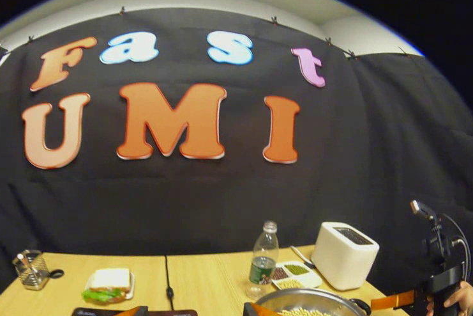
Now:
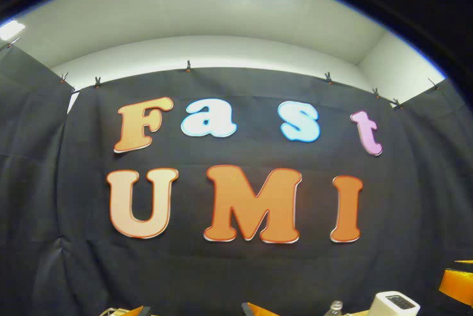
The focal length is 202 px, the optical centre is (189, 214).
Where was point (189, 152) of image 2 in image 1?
[105, 78]
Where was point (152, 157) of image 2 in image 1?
[67, 88]
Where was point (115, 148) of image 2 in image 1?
[31, 87]
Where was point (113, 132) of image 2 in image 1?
[33, 74]
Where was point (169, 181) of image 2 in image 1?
[80, 105]
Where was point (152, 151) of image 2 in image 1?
[67, 83]
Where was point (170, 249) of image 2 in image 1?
[84, 175]
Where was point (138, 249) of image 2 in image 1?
[54, 181]
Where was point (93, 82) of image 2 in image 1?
[26, 40]
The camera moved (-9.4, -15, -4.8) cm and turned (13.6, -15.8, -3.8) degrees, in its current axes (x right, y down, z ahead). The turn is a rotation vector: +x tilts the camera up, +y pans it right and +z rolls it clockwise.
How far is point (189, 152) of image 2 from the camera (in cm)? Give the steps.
Match in image 1: (105, 78)
Lens distortion: too large to triangulate
Estimated depth ≈ 68.8 cm
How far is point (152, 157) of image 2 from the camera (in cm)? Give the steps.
Match in image 1: (67, 88)
Lens distortion: too large to triangulate
Estimated depth ≈ 71.8 cm
